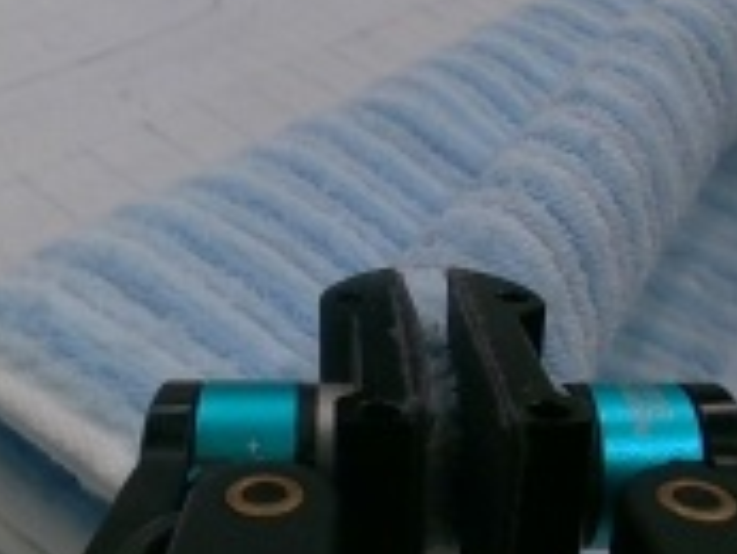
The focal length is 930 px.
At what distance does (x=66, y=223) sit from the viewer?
19.8 centimetres

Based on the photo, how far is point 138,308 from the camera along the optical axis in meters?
0.140

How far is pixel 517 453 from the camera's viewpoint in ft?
0.250

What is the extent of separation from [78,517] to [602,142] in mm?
119

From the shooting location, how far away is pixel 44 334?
11.9 centimetres

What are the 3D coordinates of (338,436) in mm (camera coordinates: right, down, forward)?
(-3, 14, 78)

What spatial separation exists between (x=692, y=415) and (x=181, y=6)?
24.5cm

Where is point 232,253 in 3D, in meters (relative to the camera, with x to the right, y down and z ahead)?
(-0.025, -0.004, 0.165)

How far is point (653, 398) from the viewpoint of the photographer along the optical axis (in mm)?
82

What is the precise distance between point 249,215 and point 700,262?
0.405 feet

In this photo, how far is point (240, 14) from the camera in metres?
0.293

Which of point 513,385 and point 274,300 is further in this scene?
point 274,300

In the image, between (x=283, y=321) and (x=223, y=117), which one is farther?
(x=223, y=117)

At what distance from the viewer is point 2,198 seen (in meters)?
0.199

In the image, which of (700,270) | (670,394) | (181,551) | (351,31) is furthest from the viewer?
(351,31)

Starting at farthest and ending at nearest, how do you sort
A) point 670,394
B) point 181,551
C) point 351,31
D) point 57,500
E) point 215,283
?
point 351,31
point 215,283
point 57,500
point 670,394
point 181,551

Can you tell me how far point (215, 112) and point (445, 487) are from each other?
174 mm

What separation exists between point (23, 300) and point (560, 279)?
0.276 feet

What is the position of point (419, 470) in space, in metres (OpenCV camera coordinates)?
(0.004, 0.016, 0.078)

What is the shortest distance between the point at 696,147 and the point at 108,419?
150 millimetres

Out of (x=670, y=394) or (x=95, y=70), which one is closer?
(x=670, y=394)

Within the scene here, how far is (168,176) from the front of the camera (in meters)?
0.219

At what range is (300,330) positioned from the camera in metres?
0.161
